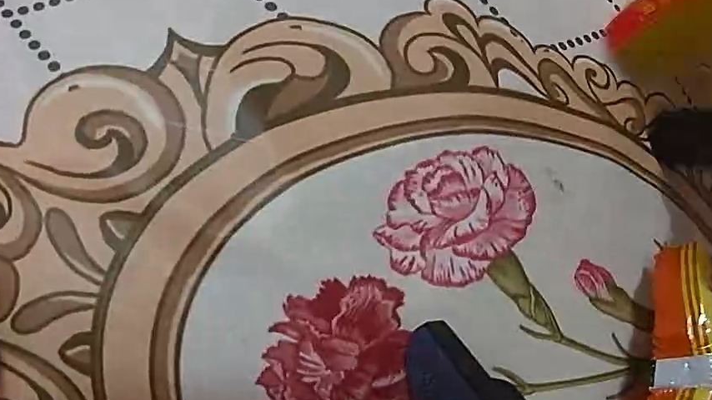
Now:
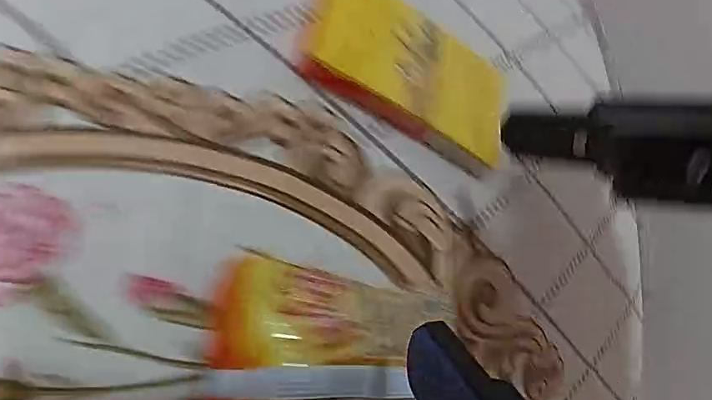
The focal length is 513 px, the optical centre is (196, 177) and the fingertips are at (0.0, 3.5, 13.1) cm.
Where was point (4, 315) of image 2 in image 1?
[470, 299]
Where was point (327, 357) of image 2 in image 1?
out of view
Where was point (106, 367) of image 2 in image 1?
[552, 361]
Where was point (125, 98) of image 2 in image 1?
[562, 73]
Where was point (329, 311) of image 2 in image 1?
out of view
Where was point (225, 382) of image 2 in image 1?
[672, 370]
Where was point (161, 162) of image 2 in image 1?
[594, 143]
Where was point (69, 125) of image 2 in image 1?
[519, 91]
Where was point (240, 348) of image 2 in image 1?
[690, 335]
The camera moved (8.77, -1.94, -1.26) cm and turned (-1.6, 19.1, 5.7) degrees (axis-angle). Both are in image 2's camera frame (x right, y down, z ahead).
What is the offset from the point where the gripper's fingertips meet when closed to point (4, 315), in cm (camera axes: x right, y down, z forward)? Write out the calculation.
Match in image 1: (470, 299)
Lens distortion: too large to triangulate
Depth by eye: about 14.4 cm
Right of the camera: about -5.8 cm
Down from the camera: about 4.2 cm
Offset = (right, down, depth) - fingertips = (-5.8, 4.2, 14.4) - (0.0, 3.5, 13.1) = (-5.8, 0.7, 1.3) cm
Is that point where the fingertips would close? no
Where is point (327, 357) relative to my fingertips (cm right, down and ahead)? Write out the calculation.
Match in image 1: out of view, so can't triangulate
Depth by eye: about 13.2 cm
Right of the camera: about 3.6 cm
Down from the camera: about 5.0 cm
Offset = (right, down, depth) - fingertips = (3.6, 5.0, 13.2) - (0.0, 3.5, 13.1) = (3.6, 1.5, 0.1) cm
Is that point where the fingertips would close? maybe
